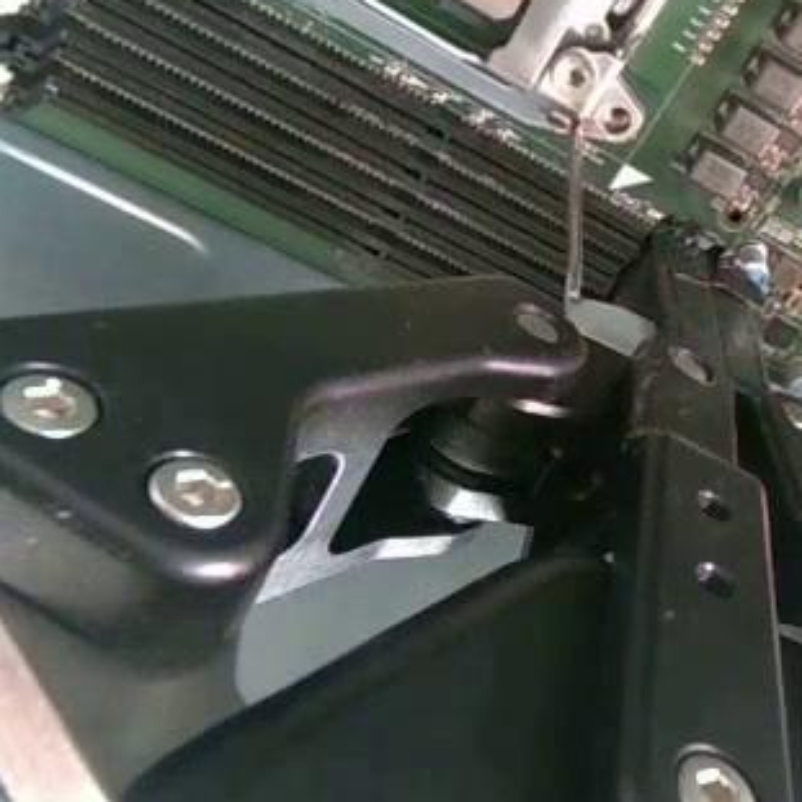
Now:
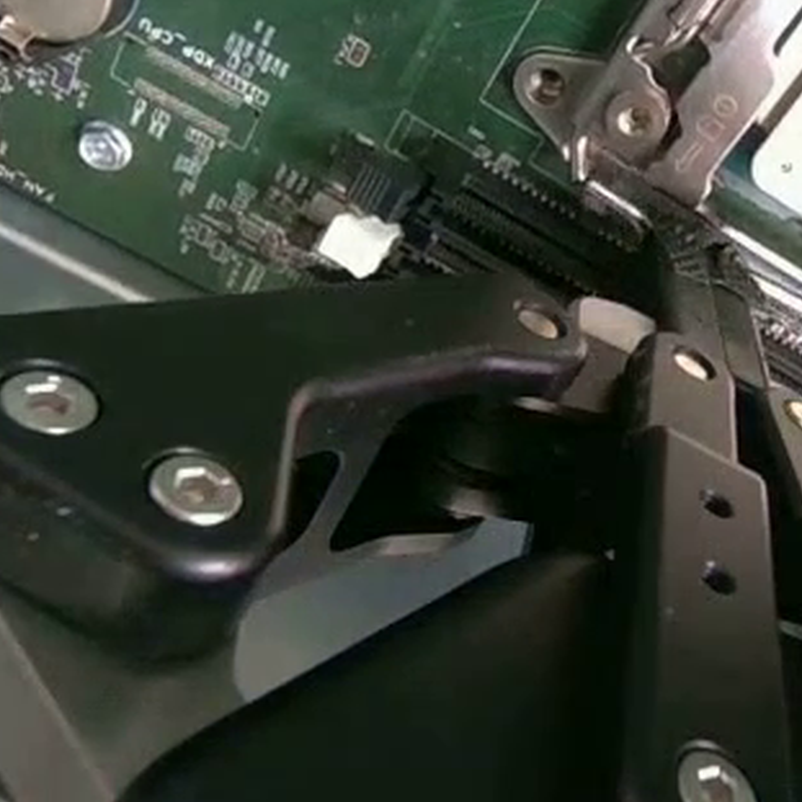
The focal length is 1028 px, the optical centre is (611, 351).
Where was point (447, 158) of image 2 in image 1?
out of view
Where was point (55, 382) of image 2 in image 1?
on the gripper
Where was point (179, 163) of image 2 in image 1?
out of view
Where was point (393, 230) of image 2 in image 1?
out of view
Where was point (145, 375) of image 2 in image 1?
on the gripper
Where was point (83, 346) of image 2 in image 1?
on the gripper
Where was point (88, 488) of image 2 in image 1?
on the gripper
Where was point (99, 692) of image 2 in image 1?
on the gripper
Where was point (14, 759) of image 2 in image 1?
on the gripper
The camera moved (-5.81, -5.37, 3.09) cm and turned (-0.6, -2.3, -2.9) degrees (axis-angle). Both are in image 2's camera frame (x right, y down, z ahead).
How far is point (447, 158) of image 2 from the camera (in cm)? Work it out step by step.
In image 1: out of view, so can't triangulate
Depth by eye ≈ 15.1 cm
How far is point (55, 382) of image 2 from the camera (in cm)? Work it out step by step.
In image 1: it moves with the camera, so can't triangulate
Depth by eye ≈ 7.2 cm
